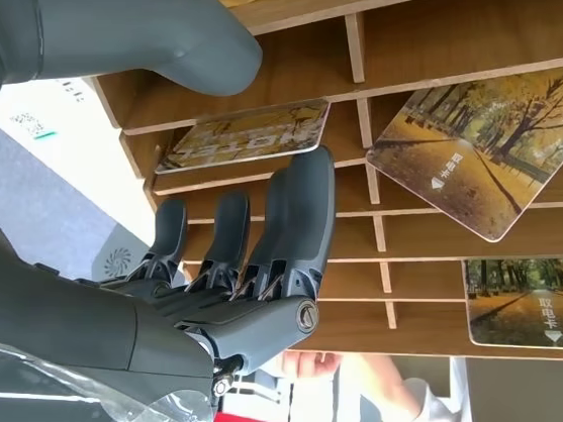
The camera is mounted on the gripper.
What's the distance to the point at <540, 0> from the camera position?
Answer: 14.7 cm
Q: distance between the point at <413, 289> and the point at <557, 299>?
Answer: 5.7 cm
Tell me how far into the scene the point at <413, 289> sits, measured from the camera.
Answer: 20.3 cm
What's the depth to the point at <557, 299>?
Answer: 16.2 cm
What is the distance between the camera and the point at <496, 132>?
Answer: 14.8 cm
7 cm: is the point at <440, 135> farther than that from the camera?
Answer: yes
